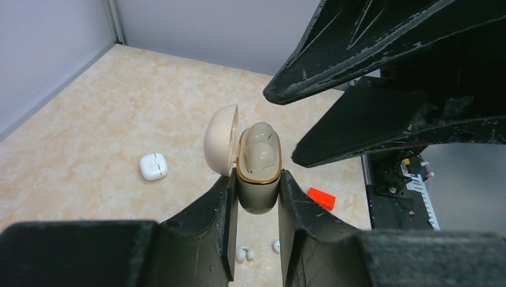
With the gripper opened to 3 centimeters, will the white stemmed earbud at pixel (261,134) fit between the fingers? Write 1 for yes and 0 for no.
1
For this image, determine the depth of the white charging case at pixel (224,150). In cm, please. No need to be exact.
approximately 12 centimeters
